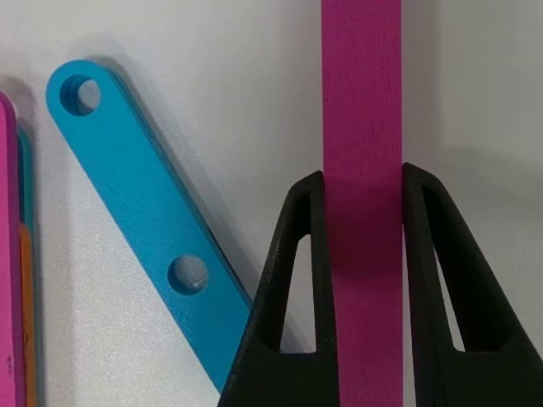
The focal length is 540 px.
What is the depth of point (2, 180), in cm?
12.7
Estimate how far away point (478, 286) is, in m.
0.094
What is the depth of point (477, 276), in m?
0.096
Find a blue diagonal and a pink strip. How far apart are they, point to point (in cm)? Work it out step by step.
Blue diagonal: pixel (143, 212), depth ≈ 13.0 cm
Pink strip: pixel (361, 81), depth ≈ 12.0 cm
Gap in the image plane ≈ 5.9 cm
Depth gap = 13.0 − 12.0 = 1.0 cm
Total distance = √(gap in the image plane² + depth gap²) = √(5.9² + 1.0²) = 6.0 cm
